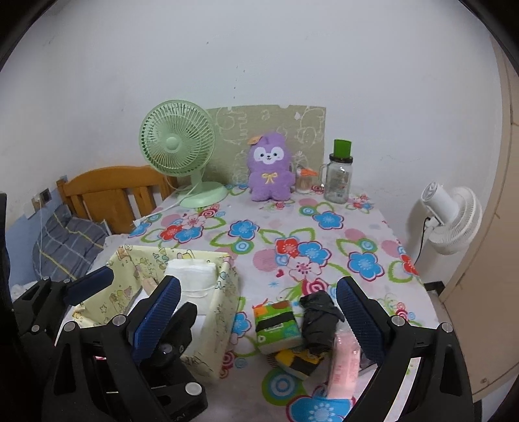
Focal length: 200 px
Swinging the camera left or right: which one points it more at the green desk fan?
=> Left.
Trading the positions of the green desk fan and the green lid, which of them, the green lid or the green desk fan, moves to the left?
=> The green lid.
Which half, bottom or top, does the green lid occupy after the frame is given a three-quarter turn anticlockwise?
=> Bottom.
